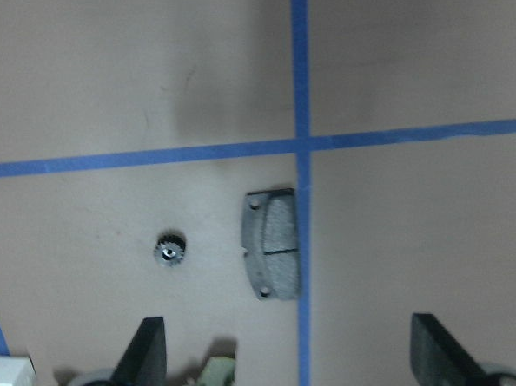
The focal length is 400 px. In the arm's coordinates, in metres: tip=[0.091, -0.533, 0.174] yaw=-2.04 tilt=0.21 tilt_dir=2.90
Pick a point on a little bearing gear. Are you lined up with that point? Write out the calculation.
Little bearing gear: at (169, 247)
Going straight down, the gripper lands at: (262, 197)
Gap right in the picture ≈ -0.071 m
Gap up in the picture ≈ -0.038 m
Picture right, in the arm's axes = (cos(yaw), sin(yaw)) = (cos(-2.04), sin(-2.04)) = (-0.452, -0.892)
Picture up, in the arm's axes = (-sin(yaw), cos(yaw)) = (0.892, -0.452)
Move = gap right × picture right + gap up × picture up = -0.071 × (-0.452, -0.892) + (-0.038) × (0.892, -0.452) = (-0.002, 0.081) m
New position = tip + move = (0.091, -0.533) + (-0.002, 0.081) = (0.089, -0.452) m
Length of the move = √((-0.002)² + 0.081²) = 0.081 m
Lined up (within 0.02 m)? 0.081 ≥ 0.02, so no
